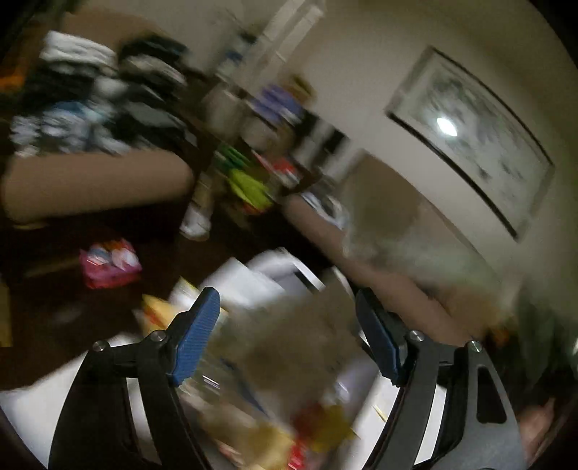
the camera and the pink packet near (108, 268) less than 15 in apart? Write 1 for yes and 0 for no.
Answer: 0
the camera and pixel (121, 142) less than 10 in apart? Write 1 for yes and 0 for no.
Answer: 0
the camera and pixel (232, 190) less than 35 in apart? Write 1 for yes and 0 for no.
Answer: 0
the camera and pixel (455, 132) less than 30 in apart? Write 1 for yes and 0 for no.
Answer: 0
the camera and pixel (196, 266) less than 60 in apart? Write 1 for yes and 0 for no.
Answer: 1
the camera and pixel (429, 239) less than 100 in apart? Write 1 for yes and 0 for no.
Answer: 1
